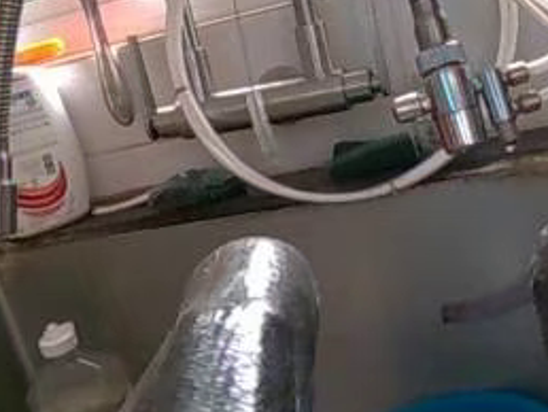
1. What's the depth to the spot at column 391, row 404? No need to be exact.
~61 centimetres
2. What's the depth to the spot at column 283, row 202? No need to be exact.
~61 centimetres
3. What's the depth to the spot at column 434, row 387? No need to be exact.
~60 centimetres
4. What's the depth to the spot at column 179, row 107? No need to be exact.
~64 centimetres
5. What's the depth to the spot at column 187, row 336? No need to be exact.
~7 centimetres
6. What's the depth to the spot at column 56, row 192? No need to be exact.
~69 centimetres
